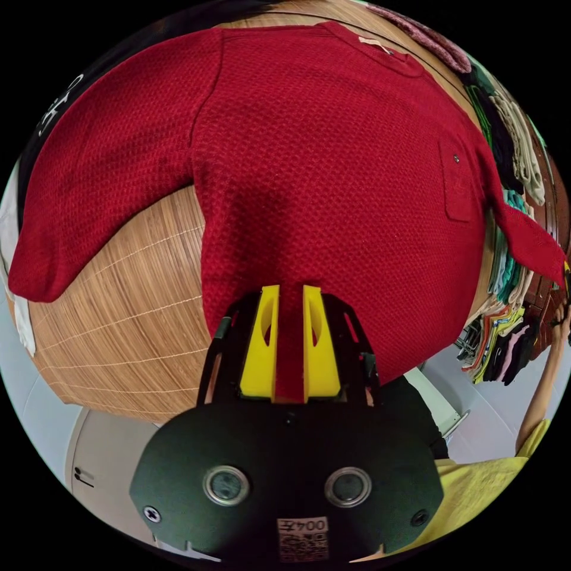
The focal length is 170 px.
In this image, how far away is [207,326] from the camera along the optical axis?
215 mm

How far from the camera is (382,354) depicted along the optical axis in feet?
1.028

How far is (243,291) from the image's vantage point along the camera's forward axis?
0.666 feet

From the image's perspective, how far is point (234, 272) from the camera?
189 mm

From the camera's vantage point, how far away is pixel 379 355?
0.313 metres

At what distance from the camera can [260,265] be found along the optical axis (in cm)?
20.2

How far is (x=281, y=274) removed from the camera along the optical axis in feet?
0.711

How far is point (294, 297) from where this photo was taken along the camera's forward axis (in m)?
0.232

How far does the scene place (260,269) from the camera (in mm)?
203
